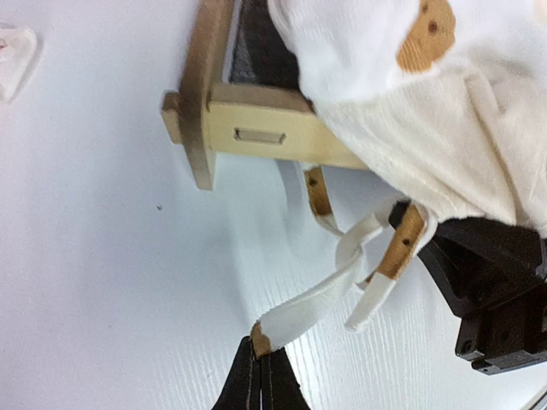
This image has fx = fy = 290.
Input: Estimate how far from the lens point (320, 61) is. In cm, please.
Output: ~8.6 cm
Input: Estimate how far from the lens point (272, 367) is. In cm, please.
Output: ~7.2 cm
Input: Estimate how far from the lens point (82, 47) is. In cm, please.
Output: ~19.9 cm
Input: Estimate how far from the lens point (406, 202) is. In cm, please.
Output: ~12.5 cm
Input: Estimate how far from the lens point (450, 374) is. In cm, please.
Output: ~19.0 cm
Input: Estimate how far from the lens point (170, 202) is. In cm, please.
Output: ~18.7 cm
